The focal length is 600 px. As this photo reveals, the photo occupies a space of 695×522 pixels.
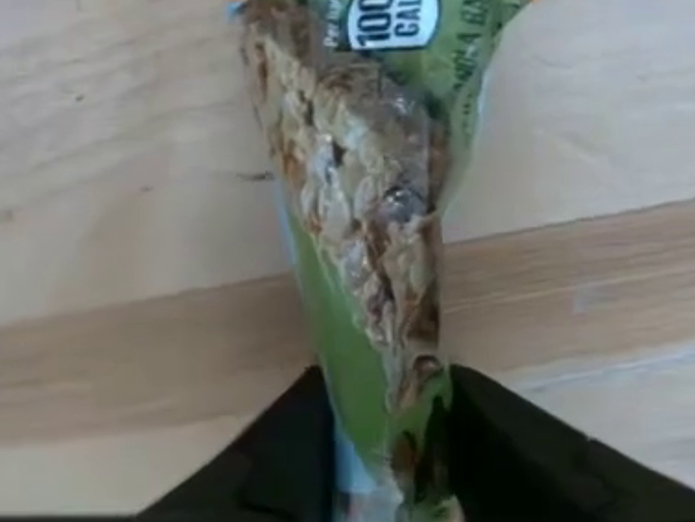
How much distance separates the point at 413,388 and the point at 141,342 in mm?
66

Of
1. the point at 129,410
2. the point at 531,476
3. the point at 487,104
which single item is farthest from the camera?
the point at 129,410

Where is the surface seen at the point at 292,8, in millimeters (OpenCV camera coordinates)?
(-8, -35, 83)

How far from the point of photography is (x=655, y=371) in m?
0.116

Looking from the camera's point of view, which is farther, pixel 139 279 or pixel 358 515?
pixel 139 279

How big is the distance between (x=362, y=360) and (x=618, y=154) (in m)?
0.059

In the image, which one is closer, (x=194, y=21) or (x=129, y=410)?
(x=194, y=21)

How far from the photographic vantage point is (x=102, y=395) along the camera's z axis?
0.127m

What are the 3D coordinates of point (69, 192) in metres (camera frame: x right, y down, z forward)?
(-0.054, -0.013, 0.115)

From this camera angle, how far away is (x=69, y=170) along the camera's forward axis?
4.47 inches

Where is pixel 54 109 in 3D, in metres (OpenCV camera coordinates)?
(-0.055, -0.028, 0.110)

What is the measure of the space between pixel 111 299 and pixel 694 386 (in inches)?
4.62

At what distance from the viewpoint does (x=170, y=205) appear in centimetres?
11.5

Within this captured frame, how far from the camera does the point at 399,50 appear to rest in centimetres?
8.2

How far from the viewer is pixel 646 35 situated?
0.099 meters

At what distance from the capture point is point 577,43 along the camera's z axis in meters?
0.100

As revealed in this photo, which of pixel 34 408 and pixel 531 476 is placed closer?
pixel 531 476

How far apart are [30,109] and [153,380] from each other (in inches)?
2.32

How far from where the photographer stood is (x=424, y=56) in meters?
0.082

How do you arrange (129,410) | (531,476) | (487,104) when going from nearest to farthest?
(531,476), (487,104), (129,410)

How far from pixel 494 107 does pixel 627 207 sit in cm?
3.0

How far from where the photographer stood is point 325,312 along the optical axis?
0.083 m
